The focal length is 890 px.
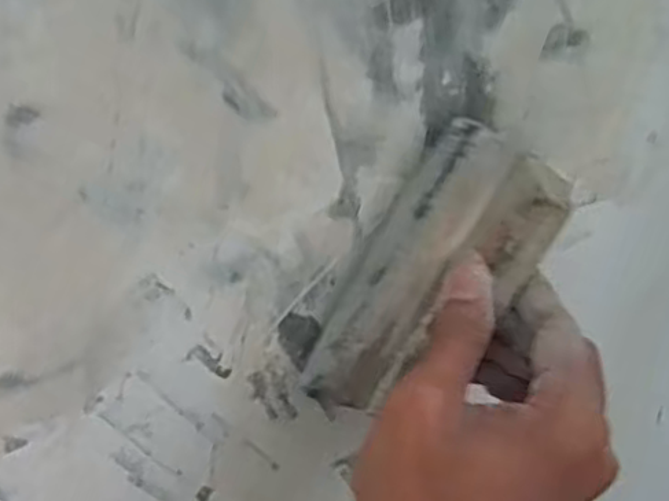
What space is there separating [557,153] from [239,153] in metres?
0.145

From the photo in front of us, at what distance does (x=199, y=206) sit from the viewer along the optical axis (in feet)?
1.066

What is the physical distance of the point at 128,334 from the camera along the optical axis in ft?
1.097

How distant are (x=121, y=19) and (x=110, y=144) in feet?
0.131

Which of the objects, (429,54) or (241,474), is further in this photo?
(241,474)

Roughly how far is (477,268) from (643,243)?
0.141m

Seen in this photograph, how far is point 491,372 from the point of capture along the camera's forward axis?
1.224ft

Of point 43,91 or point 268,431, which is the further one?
point 268,431

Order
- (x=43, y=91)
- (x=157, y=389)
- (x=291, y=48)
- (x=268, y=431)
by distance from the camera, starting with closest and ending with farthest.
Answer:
(x=43, y=91) → (x=291, y=48) → (x=157, y=389) → (x=268, y=431)

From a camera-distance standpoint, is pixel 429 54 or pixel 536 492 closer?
pixel 536 492

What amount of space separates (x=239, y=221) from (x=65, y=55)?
0.278 ft

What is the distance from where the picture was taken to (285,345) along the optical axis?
369 mm

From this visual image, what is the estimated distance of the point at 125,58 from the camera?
29.0 cm

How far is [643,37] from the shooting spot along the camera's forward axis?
0.380 m

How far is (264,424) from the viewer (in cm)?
38.5

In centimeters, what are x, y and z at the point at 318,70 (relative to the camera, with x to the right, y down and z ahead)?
(-0.5, -6.3, 32.2)

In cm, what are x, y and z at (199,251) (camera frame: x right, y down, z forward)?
(-4.9, 0.1, 33.3)

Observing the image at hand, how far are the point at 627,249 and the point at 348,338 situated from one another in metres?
0.169

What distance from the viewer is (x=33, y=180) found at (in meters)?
0.295

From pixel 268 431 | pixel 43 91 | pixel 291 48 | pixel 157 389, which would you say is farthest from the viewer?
pixel 268 431

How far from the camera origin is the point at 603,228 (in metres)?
0.424

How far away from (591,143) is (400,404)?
0.160 m

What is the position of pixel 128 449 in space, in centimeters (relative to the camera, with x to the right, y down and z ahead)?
(-8.2, 8.0, 35.7)
